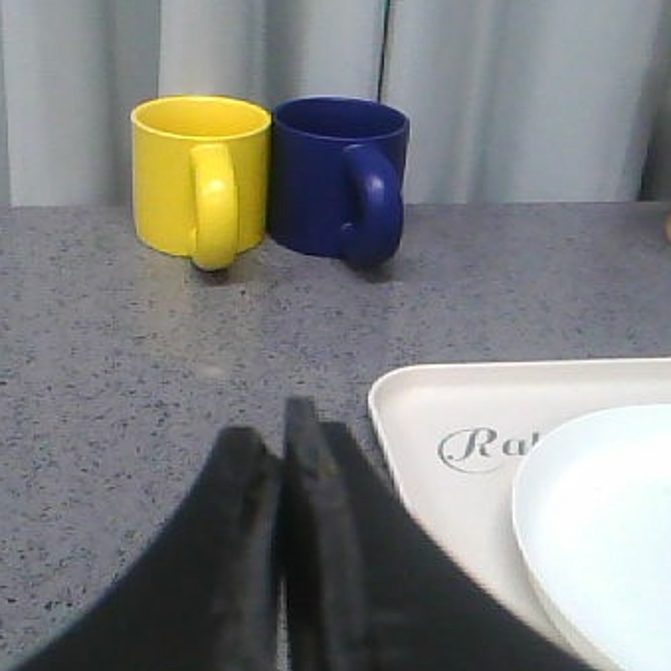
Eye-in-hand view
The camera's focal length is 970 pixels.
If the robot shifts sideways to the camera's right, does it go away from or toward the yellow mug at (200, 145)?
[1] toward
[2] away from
[2] away from
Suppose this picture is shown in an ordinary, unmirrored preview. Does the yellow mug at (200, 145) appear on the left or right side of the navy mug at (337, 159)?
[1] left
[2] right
[1] left
